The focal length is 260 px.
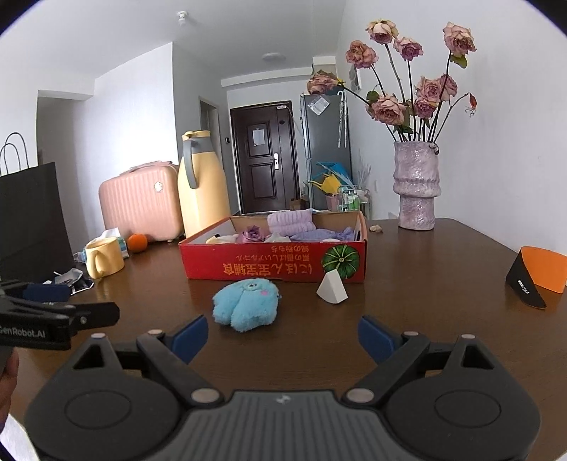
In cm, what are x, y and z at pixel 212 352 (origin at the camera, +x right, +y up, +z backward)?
(-8.0, -10.7, -27.2)

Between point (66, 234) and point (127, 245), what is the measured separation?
0.198 metres

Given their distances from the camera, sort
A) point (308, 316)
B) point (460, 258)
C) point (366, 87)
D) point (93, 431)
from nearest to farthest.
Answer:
1. point (93, 431)
2. point (308, 316)
3. point (460, 258)
4. point (366, 87)

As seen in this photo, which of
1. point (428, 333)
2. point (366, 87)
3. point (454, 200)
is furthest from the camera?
point (366, 87)

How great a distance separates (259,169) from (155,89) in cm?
260.3

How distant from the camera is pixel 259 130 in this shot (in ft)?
14.652

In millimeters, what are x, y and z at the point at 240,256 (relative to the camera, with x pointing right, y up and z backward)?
(-72, -1, -422)

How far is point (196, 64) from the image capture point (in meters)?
2.837

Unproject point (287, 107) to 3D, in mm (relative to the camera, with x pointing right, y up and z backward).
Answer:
(54, 2698, -4252)

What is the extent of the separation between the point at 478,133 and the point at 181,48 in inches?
135.62

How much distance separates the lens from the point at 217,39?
2.324m

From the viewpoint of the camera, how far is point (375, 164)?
1865 millimetres

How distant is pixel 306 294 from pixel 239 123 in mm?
4868

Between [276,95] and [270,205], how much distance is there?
6.961ft

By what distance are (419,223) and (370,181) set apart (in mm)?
1576

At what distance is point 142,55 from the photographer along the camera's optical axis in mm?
2183

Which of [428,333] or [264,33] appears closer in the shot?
[428,333]

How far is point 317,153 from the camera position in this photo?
298.4 cm

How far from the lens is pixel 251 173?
4.741m

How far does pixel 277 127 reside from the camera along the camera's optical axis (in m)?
4.419

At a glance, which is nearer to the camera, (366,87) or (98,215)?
(366,87)

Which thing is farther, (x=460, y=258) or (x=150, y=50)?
(x=150, y=50)

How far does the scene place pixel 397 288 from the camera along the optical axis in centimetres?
36.9
